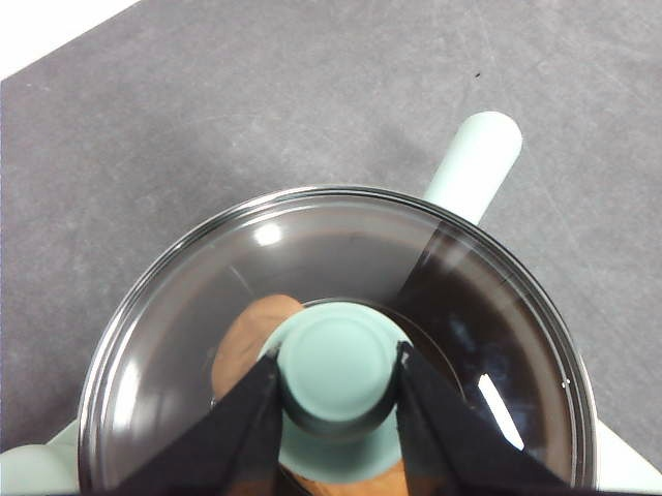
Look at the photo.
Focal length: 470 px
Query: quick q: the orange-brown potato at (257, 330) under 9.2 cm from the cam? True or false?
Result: False
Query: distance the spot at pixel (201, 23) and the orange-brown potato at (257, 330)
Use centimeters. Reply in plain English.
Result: Straight line: 37.3 cm.
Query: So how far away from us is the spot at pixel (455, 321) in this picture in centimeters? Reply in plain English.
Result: That's 17.6 cm.
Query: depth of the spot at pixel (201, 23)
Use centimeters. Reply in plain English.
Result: Looks like 43.7 cm.
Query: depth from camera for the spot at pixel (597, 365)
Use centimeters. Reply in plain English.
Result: Roughly 29.8 cm from the viewpoint.
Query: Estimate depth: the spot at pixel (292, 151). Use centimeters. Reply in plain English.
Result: Its depth is about 37.2 cm.
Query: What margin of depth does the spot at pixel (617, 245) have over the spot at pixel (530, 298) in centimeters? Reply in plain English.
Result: 16.9 cm more distance.
